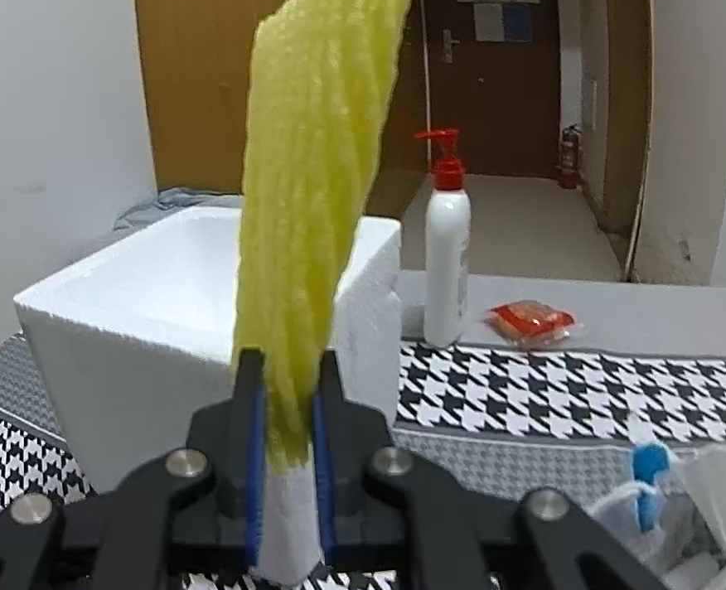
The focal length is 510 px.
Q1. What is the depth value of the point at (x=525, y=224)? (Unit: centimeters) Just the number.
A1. 290.7

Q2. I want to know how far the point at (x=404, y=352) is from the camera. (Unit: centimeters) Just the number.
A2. 48.1

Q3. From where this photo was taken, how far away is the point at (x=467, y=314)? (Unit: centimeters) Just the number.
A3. 53.9

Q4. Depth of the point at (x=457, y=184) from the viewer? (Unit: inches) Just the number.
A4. 17.1

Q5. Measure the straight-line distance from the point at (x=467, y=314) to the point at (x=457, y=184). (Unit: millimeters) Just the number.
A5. 160

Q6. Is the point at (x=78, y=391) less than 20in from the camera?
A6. yes

